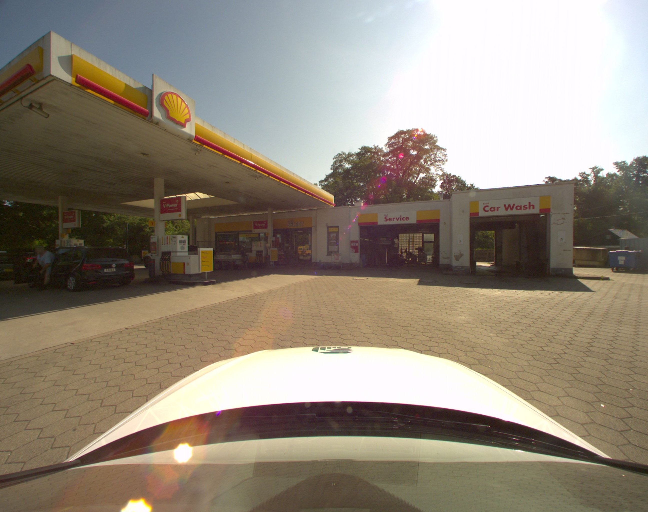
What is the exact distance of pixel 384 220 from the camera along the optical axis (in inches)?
673

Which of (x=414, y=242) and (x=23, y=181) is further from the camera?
(x=414, y=242)

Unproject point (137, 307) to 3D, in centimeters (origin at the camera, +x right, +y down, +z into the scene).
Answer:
(-463, 126, 588)

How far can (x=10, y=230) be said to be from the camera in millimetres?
26409

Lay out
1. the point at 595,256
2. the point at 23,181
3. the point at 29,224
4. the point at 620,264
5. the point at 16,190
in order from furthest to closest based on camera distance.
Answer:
the point at 29,224, the point at 595,256, the point at 620,264, the point at 16,190, the point at 23,181

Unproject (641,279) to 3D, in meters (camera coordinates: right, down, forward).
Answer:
(12.90, 1.01, 10.00)

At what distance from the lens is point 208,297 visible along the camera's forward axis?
23.2ft

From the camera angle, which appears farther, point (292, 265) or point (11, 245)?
point (11, 245)

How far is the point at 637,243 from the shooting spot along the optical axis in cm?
1635

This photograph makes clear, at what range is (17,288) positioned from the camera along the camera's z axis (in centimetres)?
847

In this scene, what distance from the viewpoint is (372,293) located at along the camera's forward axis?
24.0ft

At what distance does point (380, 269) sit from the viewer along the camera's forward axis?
1508cm

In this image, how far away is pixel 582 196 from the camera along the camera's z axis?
6534 cm

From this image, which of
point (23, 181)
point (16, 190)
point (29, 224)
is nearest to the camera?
point (23, 181)

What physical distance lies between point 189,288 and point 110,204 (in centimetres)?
1541

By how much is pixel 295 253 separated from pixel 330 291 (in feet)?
51.9

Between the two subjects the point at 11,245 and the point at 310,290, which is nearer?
the point at 310,290

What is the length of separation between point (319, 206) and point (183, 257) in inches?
419

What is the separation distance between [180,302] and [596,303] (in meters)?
10.1

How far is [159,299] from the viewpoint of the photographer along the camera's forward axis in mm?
6825

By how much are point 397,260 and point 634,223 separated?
84848 mm

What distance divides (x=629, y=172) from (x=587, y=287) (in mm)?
97894

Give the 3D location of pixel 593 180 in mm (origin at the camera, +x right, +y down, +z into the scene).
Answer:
(80977, -22249, 74052)
